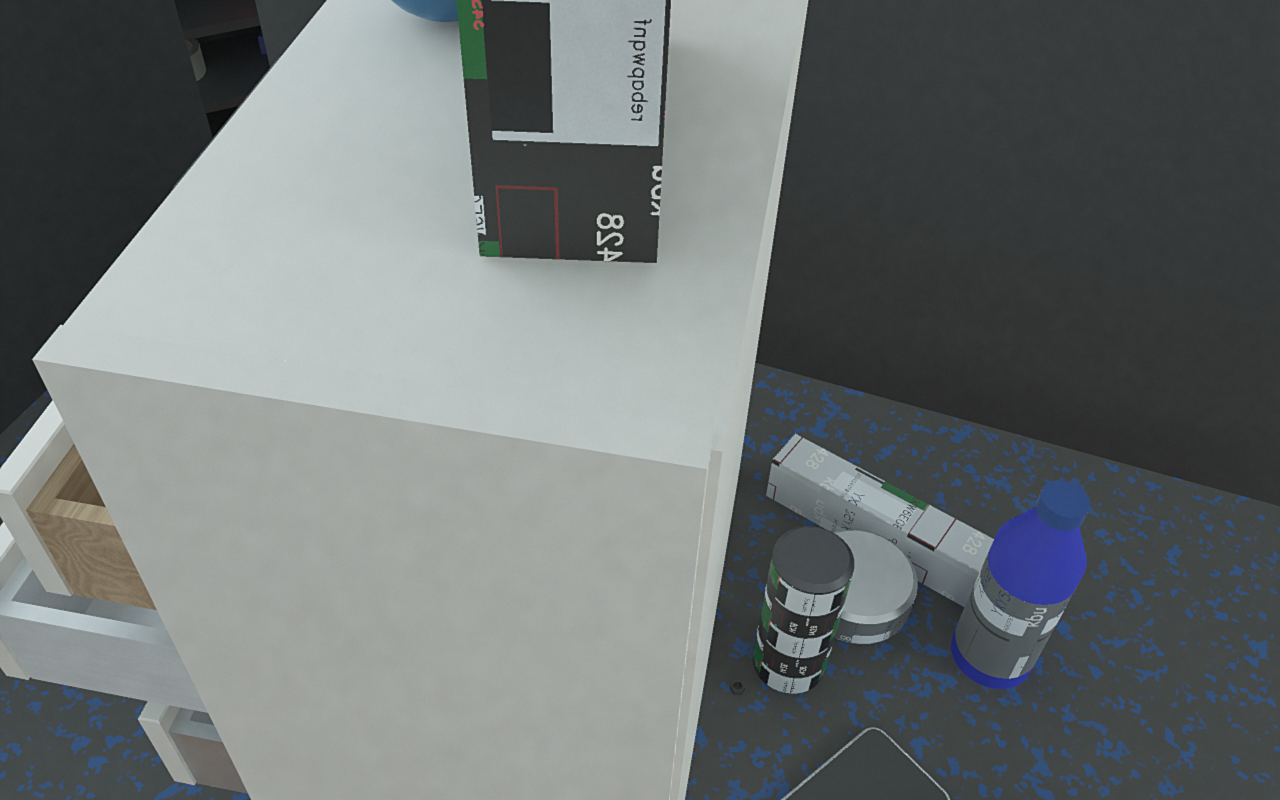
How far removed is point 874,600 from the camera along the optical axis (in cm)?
82.0

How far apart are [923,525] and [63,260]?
74.9cm

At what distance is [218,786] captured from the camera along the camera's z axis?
2.071 feet

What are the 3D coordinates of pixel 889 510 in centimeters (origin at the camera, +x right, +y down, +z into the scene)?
(19.1, 8.5, 86.4)

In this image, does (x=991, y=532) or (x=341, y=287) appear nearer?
(x=341, y=287)

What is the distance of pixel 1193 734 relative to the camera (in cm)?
79.3

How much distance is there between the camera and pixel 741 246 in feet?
1.294

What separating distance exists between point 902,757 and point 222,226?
22.80 inches

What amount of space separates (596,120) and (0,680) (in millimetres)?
686

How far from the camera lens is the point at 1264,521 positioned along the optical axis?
0.928 metres

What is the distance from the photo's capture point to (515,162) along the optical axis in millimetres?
357

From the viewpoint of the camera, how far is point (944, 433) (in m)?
0.985

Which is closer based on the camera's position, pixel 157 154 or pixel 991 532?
pixel 991 532

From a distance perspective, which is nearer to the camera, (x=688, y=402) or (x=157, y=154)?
(x=688, y=402)

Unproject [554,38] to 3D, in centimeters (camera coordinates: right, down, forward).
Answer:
(-2.5, -10.5, 32.6)

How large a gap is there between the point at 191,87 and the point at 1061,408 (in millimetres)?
902

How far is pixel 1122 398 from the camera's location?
110.1 centimetres

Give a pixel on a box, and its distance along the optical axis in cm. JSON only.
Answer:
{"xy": [879, 512], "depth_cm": 86.2}
